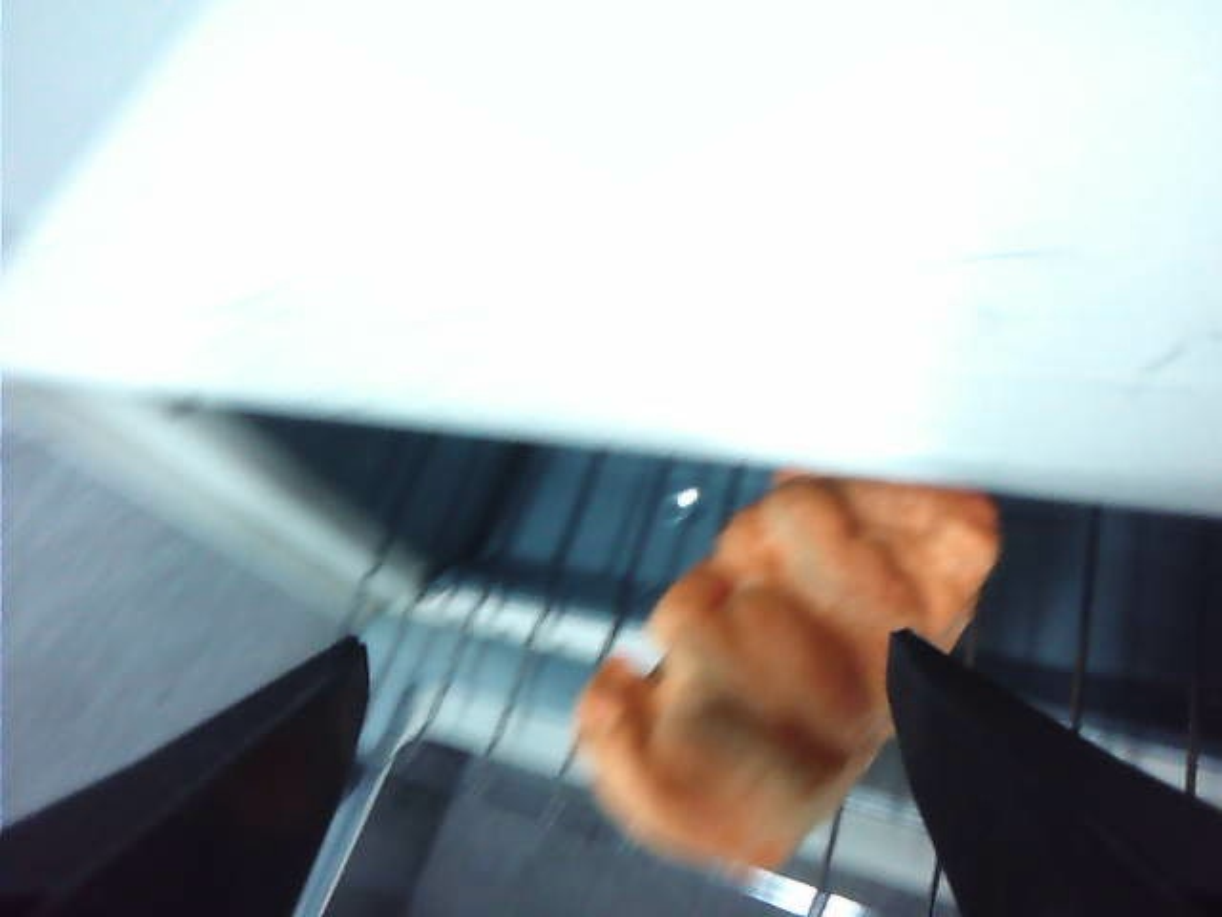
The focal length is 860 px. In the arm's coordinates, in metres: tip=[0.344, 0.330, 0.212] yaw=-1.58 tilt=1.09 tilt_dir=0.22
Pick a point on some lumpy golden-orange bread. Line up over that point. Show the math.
Lumpy golden-orange bread: at (722, 753)
Spot straight below the gripper: (756, 791)
Error right in the image ≈ -0.005 m
Error up in the image ≈ 0.007 m
Image right, in the arm's axes = (cos(yaw), sin(yaw)) = (cos(-1.58), sin(-1.58)) = (-0.009, -1.000)
Image up, in the arm's axes = (-sin(yaw), cos(yaw)) = (1.000, -0.009)
Move = error right × image right + error up × image up = -0.005 × (-0.009, -1.000) + 0.007 × (1.000, -0.009) = (0.007, 0.005) m
Goal = tip + move = (0.344, 0.330) + (0.007, 0.005) = (0.351, 0.335) m
Distance to move = √(0.007² + 0.005²) = 0.009 m
Lined up before the move (within 0.02 m)? 0.009 < 0.02, so yes
